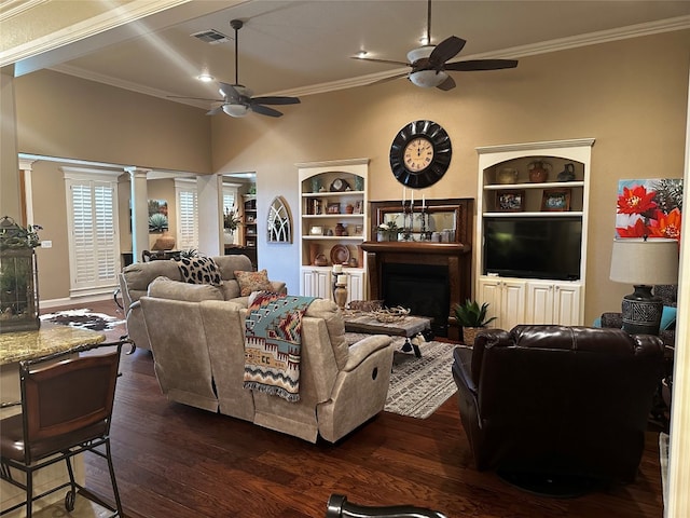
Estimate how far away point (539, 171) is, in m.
5.773
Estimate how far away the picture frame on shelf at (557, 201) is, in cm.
571.1
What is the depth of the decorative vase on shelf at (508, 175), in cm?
593.0
